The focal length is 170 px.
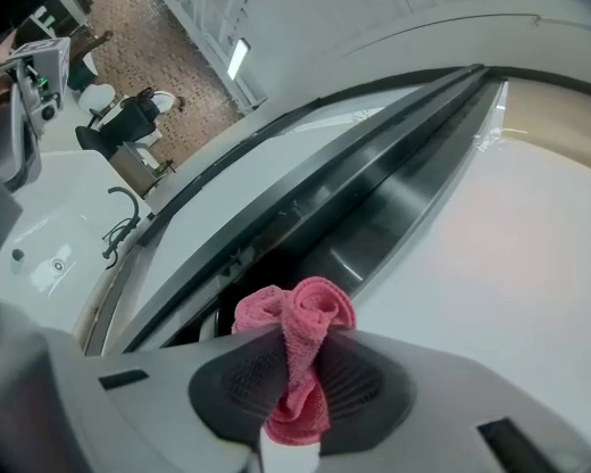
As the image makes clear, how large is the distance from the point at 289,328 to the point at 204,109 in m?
3.98

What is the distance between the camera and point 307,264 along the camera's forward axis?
7.20 inches

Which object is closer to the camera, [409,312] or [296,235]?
[409,312]

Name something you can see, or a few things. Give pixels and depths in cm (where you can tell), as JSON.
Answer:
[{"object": "frosted glass door", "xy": [531, 258]}, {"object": "pink cloth", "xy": [298, 349], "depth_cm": 9.6}]

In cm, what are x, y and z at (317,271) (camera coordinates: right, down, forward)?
(2.3, 3.6, 17.2)

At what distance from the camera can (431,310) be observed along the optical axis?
109 mm

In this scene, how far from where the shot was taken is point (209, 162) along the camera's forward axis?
2.13 meters

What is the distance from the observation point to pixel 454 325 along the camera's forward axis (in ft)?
0.30

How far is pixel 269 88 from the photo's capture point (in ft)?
7.09

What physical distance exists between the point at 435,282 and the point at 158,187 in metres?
2.83

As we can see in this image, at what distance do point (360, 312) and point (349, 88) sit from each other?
6.095 ft

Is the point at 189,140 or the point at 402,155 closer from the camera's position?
the point at 402,155

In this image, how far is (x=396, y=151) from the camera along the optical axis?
199 millimetres

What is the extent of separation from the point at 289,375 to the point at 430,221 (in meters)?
0.20

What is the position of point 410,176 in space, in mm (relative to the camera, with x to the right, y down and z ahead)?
(149, -79, 190)

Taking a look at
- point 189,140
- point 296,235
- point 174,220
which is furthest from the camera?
point 189,140

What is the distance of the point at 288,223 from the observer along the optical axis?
187 millimetres

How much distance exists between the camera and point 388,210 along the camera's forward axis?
0.18 metres
